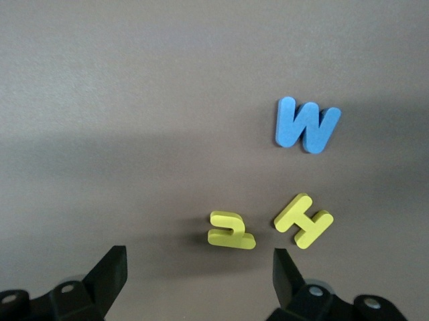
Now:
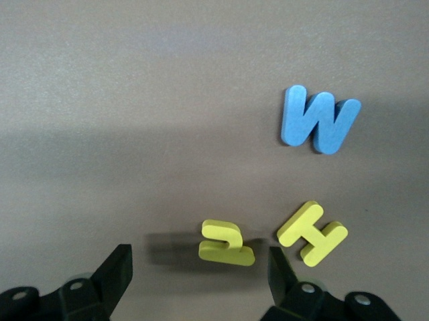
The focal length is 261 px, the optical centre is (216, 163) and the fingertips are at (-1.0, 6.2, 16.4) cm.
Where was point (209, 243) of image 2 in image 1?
[217, 231]
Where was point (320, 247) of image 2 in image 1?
[311, 232]
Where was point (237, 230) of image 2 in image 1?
[240, 219]
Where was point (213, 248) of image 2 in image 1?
[220, 235]
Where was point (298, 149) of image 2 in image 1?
[290, 149]
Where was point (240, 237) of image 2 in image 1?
[242, 224]
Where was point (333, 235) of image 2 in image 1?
[321, 222]
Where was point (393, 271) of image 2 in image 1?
[373, 251]
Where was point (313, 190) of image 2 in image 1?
[303, 184]
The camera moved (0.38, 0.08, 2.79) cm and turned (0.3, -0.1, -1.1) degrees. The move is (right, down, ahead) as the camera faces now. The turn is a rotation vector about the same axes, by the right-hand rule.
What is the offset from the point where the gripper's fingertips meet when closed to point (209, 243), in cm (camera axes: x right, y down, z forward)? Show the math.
Match in image 1: (217, 231)
Lens distortion: small
Corrected for the turn = (217, 231) rotated by (-0.3, 0.1, 1.1) degrees = (216, 232)
Disparity in y = 232 - 243 = -11 px
Pixels from centre = 232 - 163 = 69 px
Depth = (focal length × move down - pixels from centre × move ahead) / disparity = (261 × 0.08 - 69 × 2.79) / (-11) = (20.88 - 192.51) / (-11) = -171.63 / (-11) = 15.6 cm
Right of the camera = (x - centre x) × depth / focal length = (209 - 216) × 15.6 / 261 = -0.4 cm
Down from the camera = (y - centre y) × depth / focal length = (243 - 163) × 15.6 / 261 = 4.8 cm
From the fingertips = (right, down, depth) - fingertips = (-0.4, 4.8, 15.6) - (-1.0, 6.2, 16.4) = (0.6, -1.4, -0.8) cm
Would the fingertips close on that exact spot? maybe
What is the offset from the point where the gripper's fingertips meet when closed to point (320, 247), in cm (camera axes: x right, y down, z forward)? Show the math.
Match in image 1: (311, 232)
Lens distortion: small, but the shift is too small to rely on once the turn is undone
Depth ≈ 15.2 cm
Right of the camera = (x - centre x) × depth / focal length = (320 - 216) × 15.2 / 261 = 6.1 cm
Down from the camera = (y - centre y) × depth / focal length = (247 - 163) × 15.2 / 261 = 4.9 cm
From the fingertips = (right, down, depth) - fingertips = (6.1, 4.9, 15.2) - (-1.0, 6.2, 16.4) = (7.1, -1.3, -1.2) cm
Would the fingertips close on that exact spot? no
